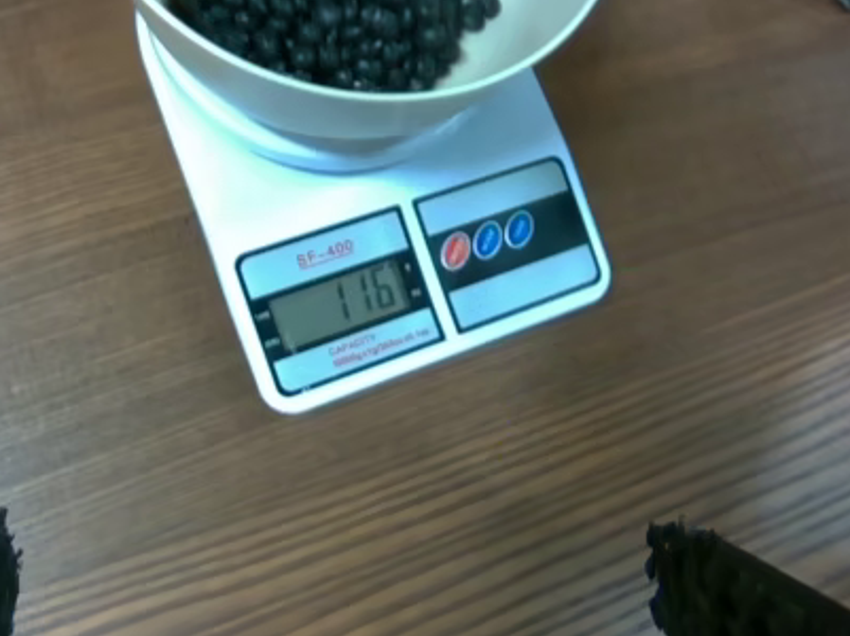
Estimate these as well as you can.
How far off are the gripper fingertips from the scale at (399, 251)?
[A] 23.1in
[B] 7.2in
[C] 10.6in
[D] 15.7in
B
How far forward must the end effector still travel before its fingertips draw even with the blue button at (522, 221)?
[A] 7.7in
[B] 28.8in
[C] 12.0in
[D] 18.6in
A
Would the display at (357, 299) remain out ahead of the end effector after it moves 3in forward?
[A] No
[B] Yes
B
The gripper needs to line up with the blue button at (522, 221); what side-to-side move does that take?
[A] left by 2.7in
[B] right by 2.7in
B
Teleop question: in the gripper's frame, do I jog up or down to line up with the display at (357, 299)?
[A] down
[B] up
A
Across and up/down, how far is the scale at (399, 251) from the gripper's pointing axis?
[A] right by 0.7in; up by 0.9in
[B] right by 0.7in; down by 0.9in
B
